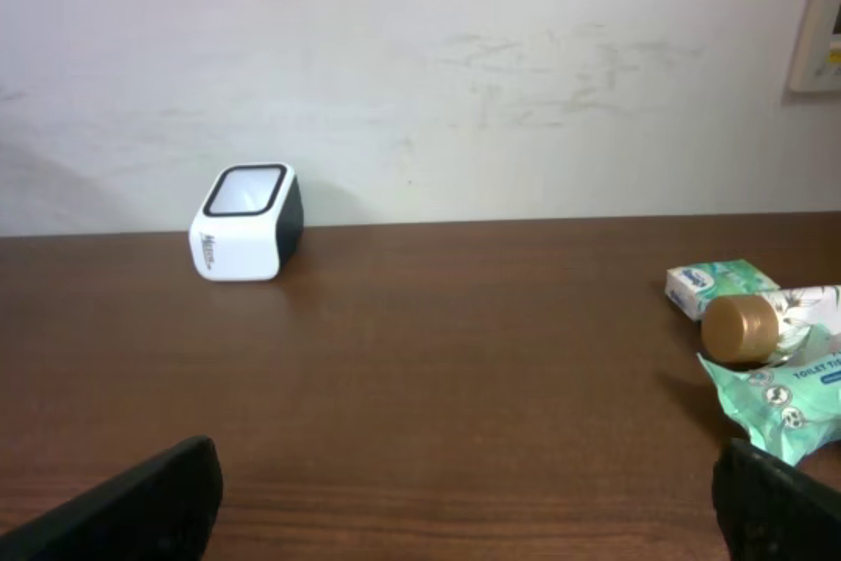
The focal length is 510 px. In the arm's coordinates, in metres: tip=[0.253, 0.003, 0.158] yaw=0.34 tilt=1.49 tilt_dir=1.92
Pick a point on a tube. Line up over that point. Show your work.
Tube: pixel (757, 324)
Going straight down, the gripper lands: below the image
Gap right in the image ≈ 0.186 m
Gap up in the image ≈ 0.215 m
Image right, in the arm's axes = (cos(yaw), sin(yaw)) = (cos(0.34), sin(0.34)) = (0.943, 0.333)
Image up, in the arm's axes = (-sin(yaw), cos(yaw)) = (-0.333, 0.943)
Move = gap right × image right + gap up × image up = 0.186 × (0.943, 0.333) + 0.215 × (-0.333, 0.943) = (0.104, 0.265) m
Target = tip + move = (0.253, 0.003) + (0.104, 0.265) = (0.357, 0.268) m
Length of the move = √(0.104² + 0.265²) = 0.285 m
Already lined up (within 0.02 m)? 0.285 ≥ 0.02, so no
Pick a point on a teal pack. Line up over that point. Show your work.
Teal pack: pixel (805, 405)
Going straight down, the gripper lands: below the image
Gap right in the image ≈ 0.179 m
Gap up in the image ≈ 0.143 m
Image right, in the arm's axes = (cos(yaw), sin(yaw)) = (cos(0.34), sin(0.34)) = (0.943, 0.333)
Image up, in the arm's axes = (-sin(yaw), cos(yaw)) = (-0.333, 0.943)
Move = gap right × image right + gap up × image up = 0.179 × (0.943, 0.333) + 0.143 × (-0.333, 0.943) = (0.121, 0.194) m
Target = tip + move = (0.253, 0.003) + (0.121, 0.194) = (0.374, 0.197) m
Length of the move = √(0.121² + 0.194²) = 0.229 m
Already lined up (within 0.02 m)? 0.229 ≥ 0.02, so no
